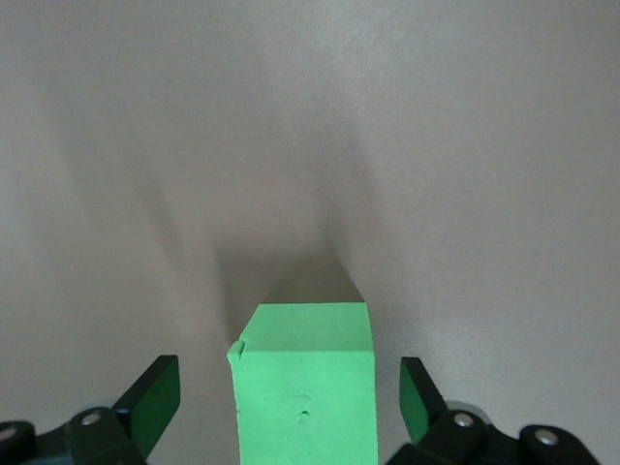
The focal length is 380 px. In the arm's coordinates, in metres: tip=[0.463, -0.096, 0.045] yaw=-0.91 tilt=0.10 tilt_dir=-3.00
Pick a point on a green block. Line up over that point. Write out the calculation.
Green block: at (304, 388)
Going straight down, the gripper lands at: (289, 378)
Offset right in the picture ≈ 0.007 m
Offset up in the picture ≈ -0.002 m
Picture right, in the arm's axes = (cos(yaw), sin(yaw)) = (cos(-0.91), sin(-0.91)) = (0.614, -0.790)
Picture up, in the arm's axes = (-sin(yaw), cos(yaw)) = (0.790, 0.614)
Move = offset right × picture right + offset up × picture up = 0.007 × (0.614, -0.790) + (-0.002) × (0.790, 0.614) = (0.003, -0.007) m
Goal = tip + move = (0.463, -0.096) + (0.003, -0.007) = (0.466, -0.103) m
Length of the move = √(0.003² + (-0.007)²) = 0.008 m
Lined up before the move (within 0.02 m)? 0.008 < 0.02, so yes
